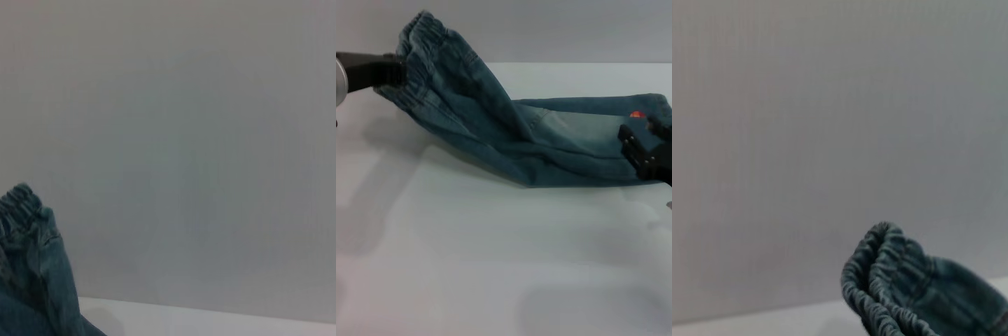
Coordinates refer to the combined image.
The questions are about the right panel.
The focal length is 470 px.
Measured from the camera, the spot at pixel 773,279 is 39 cm away.
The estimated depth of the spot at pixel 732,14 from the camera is 27 cm.
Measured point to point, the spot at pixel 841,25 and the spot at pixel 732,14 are 7 cm apart.
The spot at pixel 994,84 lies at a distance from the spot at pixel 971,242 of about 16 cm.
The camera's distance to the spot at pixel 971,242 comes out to 44 cm.
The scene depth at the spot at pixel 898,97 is 33 cm.
